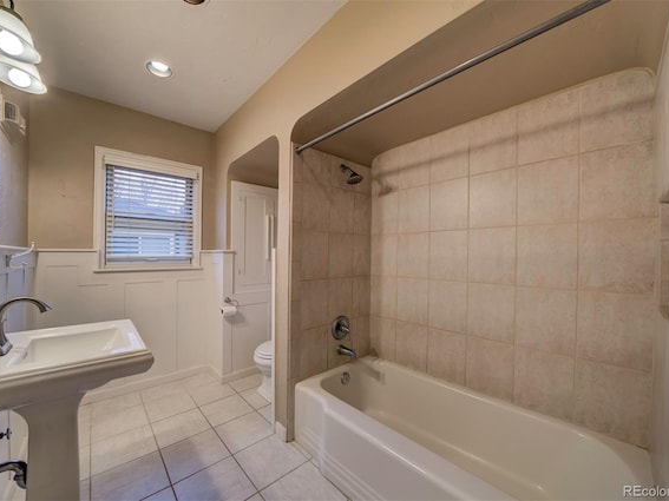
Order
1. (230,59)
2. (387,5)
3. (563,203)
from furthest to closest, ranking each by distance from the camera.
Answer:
(230,59)
(563,203)
(387,5)

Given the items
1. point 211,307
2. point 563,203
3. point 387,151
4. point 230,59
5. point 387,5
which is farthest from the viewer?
point 211,307

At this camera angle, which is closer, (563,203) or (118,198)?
(563,203)

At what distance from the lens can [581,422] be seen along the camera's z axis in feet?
4.55

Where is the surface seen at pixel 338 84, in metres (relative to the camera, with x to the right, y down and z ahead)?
(0.01, -0.86, 1.39)

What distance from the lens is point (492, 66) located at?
1.27m

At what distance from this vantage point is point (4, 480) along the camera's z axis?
115 cm

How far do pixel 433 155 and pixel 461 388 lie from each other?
5.03 ft

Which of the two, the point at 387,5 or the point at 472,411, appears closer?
the point at 387,5

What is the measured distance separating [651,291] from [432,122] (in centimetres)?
135

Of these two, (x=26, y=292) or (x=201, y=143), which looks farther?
(x=201, y=143)

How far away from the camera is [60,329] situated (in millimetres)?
1439

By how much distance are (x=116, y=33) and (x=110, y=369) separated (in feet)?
5.96

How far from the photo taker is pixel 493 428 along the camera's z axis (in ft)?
5.13

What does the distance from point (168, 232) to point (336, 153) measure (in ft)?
5.67

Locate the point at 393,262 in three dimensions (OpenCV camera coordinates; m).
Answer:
(0.45, 0.09, 2.13)

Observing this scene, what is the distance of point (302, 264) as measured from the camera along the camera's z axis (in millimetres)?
1792

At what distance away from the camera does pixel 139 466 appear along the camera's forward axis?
4.92ft

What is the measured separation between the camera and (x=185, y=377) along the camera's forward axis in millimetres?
2528

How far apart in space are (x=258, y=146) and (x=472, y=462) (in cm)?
245

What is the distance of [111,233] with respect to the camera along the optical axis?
7.13ft

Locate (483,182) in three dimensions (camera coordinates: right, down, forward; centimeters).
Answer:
(89, -41, 168)

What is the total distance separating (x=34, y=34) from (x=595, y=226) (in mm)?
3175
